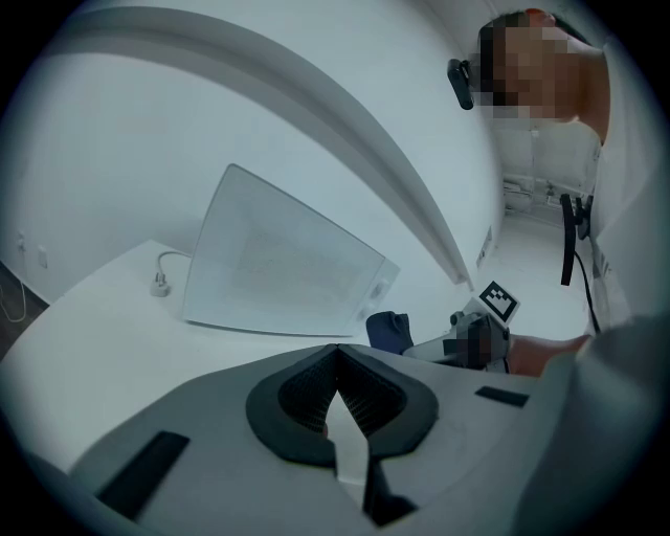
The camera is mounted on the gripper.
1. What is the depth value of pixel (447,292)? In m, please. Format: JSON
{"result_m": 1.737}
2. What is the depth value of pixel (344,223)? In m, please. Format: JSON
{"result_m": 0.732}
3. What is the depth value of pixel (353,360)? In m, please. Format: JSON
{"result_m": 0.085}
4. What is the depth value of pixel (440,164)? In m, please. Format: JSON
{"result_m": 0.696}
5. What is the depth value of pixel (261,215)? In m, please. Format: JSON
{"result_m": 0.199}
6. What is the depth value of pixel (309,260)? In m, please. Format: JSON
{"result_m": 0.270}
